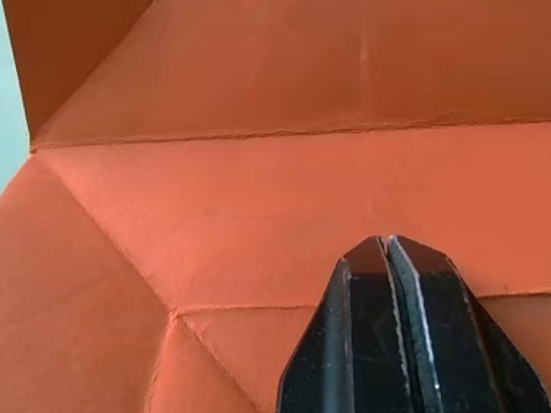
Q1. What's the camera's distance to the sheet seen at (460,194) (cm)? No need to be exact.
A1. 11 cm

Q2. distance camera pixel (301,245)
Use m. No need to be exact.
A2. 0.11 m

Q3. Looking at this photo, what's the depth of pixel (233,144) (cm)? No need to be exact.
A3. 13 cm

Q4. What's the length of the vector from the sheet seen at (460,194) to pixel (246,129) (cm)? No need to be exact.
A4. 5 cm

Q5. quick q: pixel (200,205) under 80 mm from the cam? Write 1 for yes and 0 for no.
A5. 0

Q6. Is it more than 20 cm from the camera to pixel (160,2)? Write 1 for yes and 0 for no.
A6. 0

